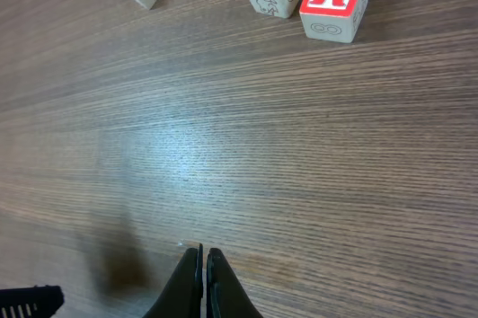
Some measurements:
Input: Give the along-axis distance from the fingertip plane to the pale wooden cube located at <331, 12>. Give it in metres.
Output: Roughly 0.118 m.
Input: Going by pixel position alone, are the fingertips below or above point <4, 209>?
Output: The fingertips appear below point <4, 209> in the frame.
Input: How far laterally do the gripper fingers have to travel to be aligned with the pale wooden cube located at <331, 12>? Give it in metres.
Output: It's 0.074 m right.
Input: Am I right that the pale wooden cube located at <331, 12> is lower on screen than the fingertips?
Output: No.
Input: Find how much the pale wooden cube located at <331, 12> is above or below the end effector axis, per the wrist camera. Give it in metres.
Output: The pale wooden cube located at <331, 12> is 0.077 m up.
